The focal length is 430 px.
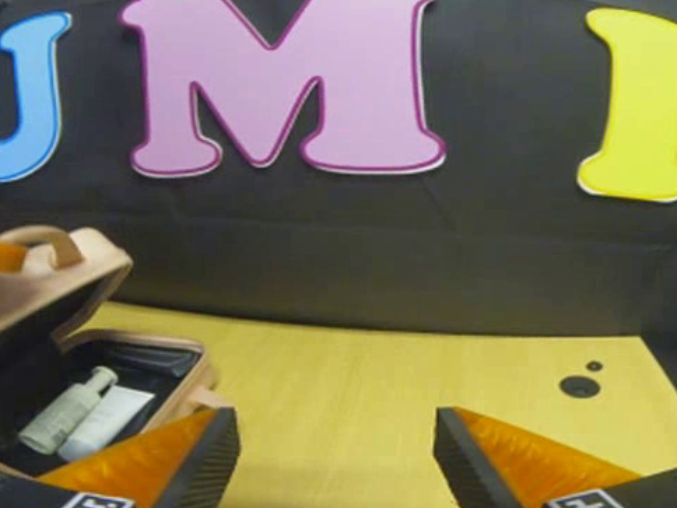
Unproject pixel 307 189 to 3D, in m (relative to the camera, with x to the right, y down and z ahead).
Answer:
(-0.036, -0.085, 0.489)

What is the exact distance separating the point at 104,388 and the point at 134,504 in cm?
50.1

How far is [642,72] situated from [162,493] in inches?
22.57

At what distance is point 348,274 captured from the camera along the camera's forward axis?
0.563 meters

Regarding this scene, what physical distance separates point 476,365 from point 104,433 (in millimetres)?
493

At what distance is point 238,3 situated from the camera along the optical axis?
36.5 centimetres

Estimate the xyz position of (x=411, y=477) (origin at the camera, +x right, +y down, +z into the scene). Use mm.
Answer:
(78, 261, 375)

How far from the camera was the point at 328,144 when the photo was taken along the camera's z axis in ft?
1.480

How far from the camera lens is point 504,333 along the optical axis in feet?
1.971

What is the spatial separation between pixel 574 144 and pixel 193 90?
43.5 centimetres

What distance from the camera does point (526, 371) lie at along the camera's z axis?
53.0 cm

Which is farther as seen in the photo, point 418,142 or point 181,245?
point 181,245

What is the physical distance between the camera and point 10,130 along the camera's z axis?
0.446m

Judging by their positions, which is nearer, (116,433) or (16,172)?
(116,433)

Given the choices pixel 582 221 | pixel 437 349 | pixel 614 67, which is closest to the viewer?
pixel 614 67

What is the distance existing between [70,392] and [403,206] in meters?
0.490

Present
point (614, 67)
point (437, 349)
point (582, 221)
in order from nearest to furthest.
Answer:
point (614, 67), point (582, 221), point (437, 349)

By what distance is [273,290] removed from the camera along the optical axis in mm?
597

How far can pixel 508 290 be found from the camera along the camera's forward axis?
54.6 cm

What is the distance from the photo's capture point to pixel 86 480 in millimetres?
78

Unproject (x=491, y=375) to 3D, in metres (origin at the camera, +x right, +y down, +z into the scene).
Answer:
(0.210, 0.185, 0.529)

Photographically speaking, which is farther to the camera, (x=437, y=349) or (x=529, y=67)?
(x=437, y=349)

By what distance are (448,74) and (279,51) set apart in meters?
0.178
